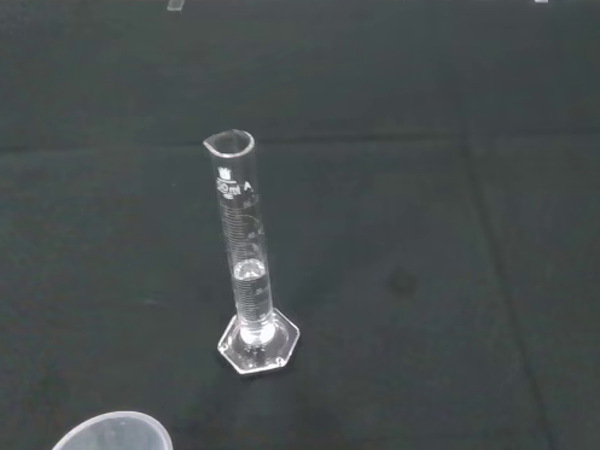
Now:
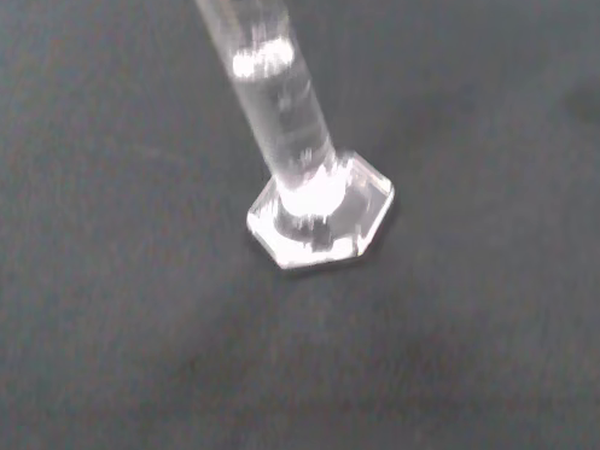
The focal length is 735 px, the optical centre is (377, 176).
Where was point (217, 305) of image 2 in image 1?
[204, 395]
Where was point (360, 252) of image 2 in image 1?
[282, 365]
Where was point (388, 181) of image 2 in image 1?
[296, 327]
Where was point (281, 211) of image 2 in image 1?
[238, 342]
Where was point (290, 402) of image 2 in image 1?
[250, 444]
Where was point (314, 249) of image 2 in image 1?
[257, 363]
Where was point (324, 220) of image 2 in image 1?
[262, 347]
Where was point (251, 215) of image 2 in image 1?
[220, 344]
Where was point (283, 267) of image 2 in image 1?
[241, 374]
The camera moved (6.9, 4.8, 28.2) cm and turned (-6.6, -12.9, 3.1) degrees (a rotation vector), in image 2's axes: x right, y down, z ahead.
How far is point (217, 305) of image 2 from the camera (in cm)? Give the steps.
Same point in image 1: (204, 395)
Lens distortion: small
With the camera's turn undone = (204, 395) rotated by (6.6, 12.9, -3.1) degrees = (384, 305)
Disparity in x = 384 - 217 = 167 px
Pixels from centre = 384 - 377 = 7 px
Depth = (focal length * move right - pixels from centre * move ahead) / disparity = (735 * 6.9 - 7 * 28.2) / 167 = (5071.5 - 197.4) / 167 = 4874.1 / 167 = 29.2 cm
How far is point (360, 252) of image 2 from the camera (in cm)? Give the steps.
Same point in image 1: (282, 365)
Lens distortion: small
With the camera's turn undone = (282, 365) rotated by (6.6, 12.9, -3.1) degrees = (456, 277)
Disparity in x = 456 - 360 = 96 px
Pixels from centre = 456 - 377 = 79 px
Depth = (focal length * move right - pixels from centre * move ahead) / disparity = (735 * 6.9 - 79 * 28.2) / 96 = (5071.5 - 2227.8) / 96 = 2843.7 / 96 = 29.6 cm
